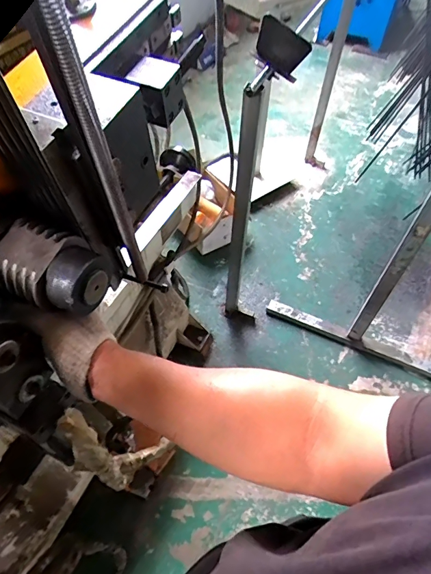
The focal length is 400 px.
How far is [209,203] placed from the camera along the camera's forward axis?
2072 millimetres

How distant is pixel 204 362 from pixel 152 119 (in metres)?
1.299

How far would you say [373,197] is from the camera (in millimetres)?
2368

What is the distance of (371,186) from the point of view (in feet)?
8.025

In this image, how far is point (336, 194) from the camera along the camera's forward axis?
8.114ft

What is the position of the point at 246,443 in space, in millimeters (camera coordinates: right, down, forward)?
(30, 149, 382)

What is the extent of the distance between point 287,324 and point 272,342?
0.342 ft

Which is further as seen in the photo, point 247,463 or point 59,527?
point 59,527

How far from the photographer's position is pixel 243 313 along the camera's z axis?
184.5cm

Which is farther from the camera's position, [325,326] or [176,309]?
[325,326]

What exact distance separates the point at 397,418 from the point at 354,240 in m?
2.032

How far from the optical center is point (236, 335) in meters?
1.796

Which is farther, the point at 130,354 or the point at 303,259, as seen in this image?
the point at 303,259

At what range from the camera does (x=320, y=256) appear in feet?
7.033

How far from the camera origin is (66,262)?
0.407 meters

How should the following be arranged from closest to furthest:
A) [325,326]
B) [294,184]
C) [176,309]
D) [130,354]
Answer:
[130,354]
[176,309]
[325,326]
[294,184]

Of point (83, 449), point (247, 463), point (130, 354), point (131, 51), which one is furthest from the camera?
point (83, 449)

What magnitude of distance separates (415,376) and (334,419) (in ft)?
4.985

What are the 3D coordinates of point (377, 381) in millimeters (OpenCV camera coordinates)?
(668, 391, 1655)

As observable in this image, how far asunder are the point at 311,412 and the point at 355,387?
1.397m

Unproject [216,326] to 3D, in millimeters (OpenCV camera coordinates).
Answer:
(5, 177, 1807)

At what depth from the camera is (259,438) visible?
38.0 cm

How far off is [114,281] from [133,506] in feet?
3.519
